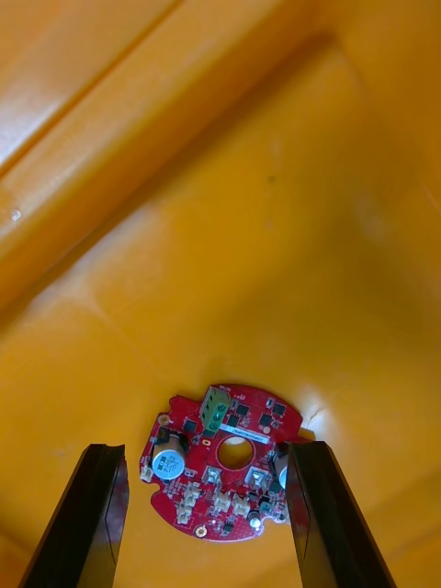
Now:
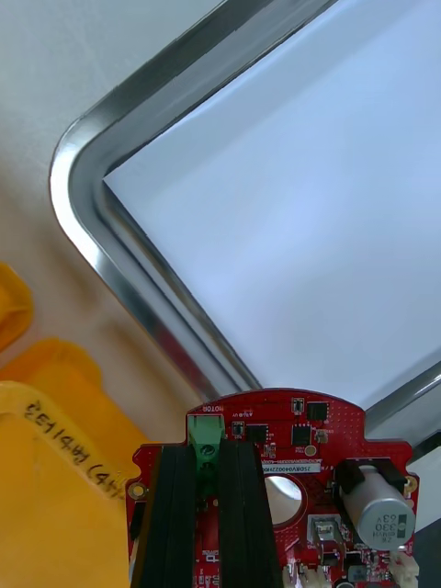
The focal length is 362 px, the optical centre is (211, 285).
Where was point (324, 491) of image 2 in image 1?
moved
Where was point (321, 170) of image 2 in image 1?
out of view
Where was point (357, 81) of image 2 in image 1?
out of view
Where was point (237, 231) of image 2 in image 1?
out of view
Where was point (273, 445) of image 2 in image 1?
moved
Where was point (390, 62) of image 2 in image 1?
out of view
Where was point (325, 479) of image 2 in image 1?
moved
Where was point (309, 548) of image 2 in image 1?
moved
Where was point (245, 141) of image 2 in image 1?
out of view
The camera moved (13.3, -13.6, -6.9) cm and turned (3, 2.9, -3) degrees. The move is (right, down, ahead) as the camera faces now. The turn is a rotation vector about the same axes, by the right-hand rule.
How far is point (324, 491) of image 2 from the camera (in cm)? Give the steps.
In image 1: it moved, so can't triangulate
Depth by eye ≈ 12.3 cm
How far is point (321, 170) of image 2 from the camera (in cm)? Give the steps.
In image 1: out of view, so can't triangulate
Depth by eye ≈ 19.8 cm
